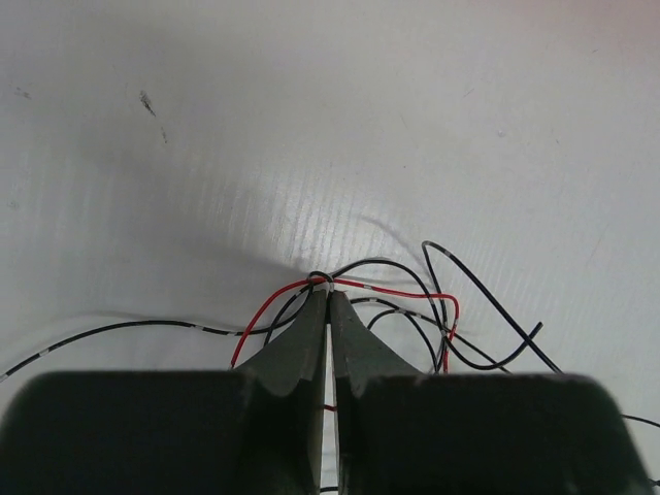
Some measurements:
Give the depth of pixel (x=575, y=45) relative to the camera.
168 millimetres
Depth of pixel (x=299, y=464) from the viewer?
66 millimetres
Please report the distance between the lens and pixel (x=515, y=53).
162 millimetres
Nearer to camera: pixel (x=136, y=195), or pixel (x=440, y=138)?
pixel (x=136, y=195)
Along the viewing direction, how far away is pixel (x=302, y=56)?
143 millimetres
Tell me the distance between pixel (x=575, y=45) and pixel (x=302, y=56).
122 millimetres
